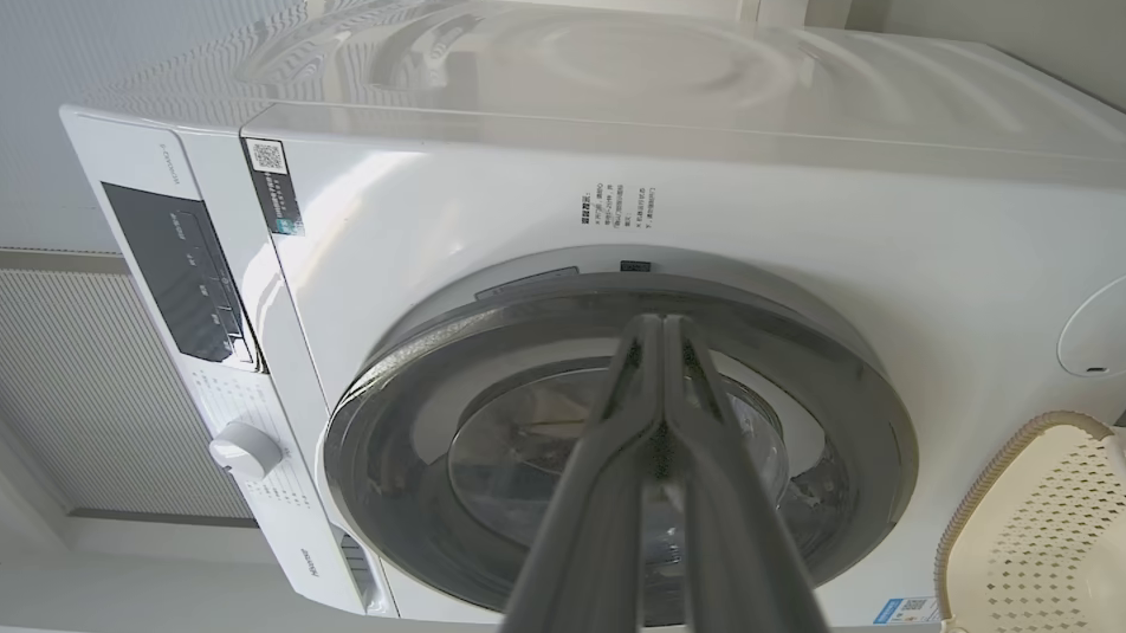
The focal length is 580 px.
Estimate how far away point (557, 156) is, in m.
0.336
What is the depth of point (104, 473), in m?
1.476
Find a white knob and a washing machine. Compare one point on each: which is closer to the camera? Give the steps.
White knob: at (244, 450), depth ~ 45.4 cm
Washing machine: at (422, 183), depth ~ 34.4 cm
Compare the depths: 34.4 < 45.4
Closer to the camera: washing machine
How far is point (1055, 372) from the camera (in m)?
0.419
